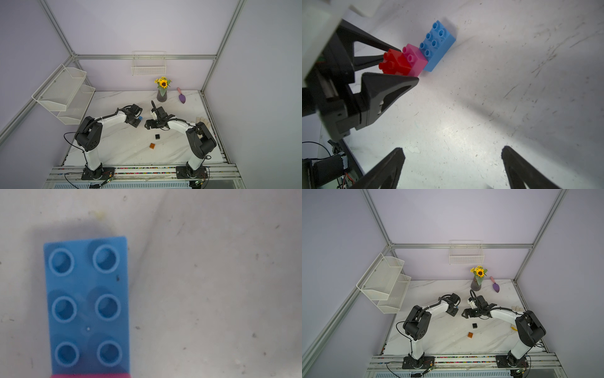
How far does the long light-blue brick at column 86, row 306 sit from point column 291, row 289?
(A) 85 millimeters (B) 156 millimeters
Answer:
A
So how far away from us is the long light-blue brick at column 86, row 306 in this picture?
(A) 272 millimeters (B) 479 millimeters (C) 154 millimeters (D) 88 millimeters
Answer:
D
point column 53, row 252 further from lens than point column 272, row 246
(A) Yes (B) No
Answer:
B
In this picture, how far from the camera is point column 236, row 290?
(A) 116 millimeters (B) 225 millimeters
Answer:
A
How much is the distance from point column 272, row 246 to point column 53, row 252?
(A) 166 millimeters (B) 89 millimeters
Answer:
B
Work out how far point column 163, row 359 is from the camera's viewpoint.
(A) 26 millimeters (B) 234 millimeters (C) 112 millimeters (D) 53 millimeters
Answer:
C
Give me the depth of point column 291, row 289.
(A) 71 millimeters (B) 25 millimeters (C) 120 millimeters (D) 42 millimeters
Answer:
C
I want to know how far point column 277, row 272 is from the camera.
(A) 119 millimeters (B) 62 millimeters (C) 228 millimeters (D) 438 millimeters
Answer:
A
